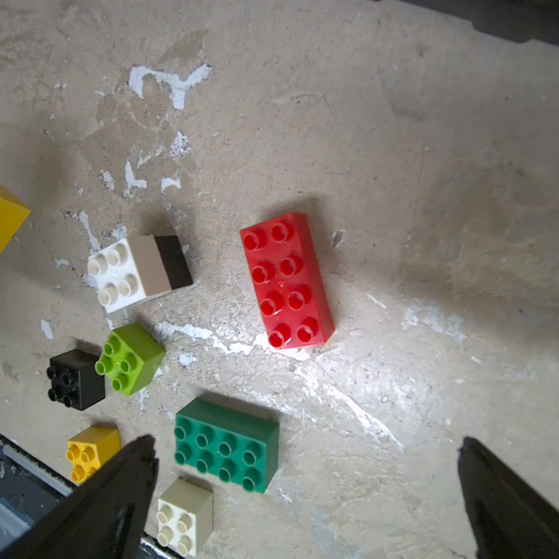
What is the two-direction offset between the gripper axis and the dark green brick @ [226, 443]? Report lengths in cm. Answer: It's 4.4cm left and 7.3cm down.
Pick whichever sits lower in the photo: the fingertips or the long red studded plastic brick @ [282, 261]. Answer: In the photo, the fingertips appear lower than the long red studded plastic brick @ [282, 261].
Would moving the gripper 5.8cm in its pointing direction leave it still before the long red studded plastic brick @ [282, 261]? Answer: yep
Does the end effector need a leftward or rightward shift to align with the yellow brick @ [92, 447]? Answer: It's left for the yellow brick @ [92, 447].
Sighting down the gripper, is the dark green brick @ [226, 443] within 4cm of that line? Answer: nope
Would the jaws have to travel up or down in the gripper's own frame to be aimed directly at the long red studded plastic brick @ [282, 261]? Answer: Move up.
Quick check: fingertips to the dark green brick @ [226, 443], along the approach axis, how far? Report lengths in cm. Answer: Around 6.0cm to go.
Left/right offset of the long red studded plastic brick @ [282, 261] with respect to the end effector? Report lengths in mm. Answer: Maybe 10mm left.
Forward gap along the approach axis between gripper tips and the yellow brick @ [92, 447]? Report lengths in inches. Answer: Estimated 3.6in.
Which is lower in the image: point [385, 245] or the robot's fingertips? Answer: In the image, the robot's fingertips appear lower than point [385, 245].
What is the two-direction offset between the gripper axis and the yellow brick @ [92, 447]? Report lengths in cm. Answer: You'd move 15.5cm left and 12.1cm down.
